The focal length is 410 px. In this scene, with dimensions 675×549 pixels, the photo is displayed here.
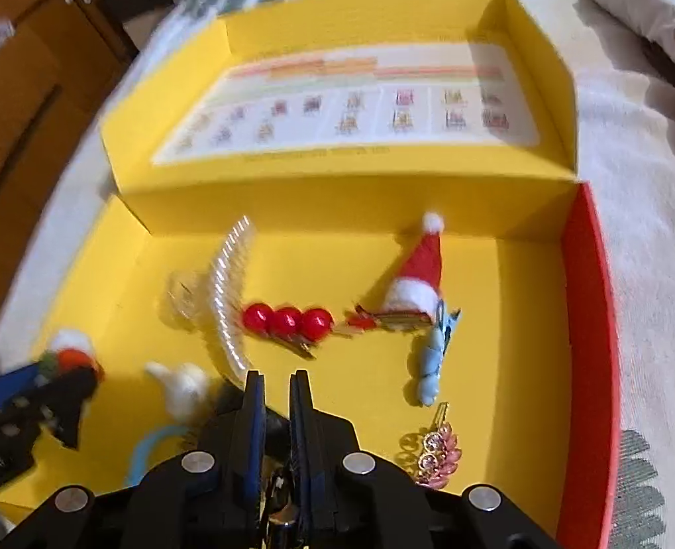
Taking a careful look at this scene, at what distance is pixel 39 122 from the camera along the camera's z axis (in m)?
0.83

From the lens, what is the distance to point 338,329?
0.762ft

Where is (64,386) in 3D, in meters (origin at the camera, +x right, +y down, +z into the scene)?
(-0.128, 0.054, 0.158)

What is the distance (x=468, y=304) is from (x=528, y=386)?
0.06 meters

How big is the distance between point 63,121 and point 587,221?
1241mm

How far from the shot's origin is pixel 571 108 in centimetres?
18.2

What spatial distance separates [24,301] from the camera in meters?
0.32

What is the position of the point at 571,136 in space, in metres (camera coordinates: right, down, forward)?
(0.131, -0.074, 0.191)

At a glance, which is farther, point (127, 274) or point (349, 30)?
point (349, 30)

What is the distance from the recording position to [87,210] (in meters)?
0.34

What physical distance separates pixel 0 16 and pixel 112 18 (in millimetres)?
500

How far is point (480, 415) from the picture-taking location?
0.19 metres

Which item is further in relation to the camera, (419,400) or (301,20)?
(301,20)

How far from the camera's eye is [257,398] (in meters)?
0.10

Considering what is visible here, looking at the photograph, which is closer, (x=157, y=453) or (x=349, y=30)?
(x=157, y=453)

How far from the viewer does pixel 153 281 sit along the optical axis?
29.3 centimetres

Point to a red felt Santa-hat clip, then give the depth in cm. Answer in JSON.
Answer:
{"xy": [418, 272], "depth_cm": 21.5}

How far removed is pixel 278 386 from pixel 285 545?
0.488 ft
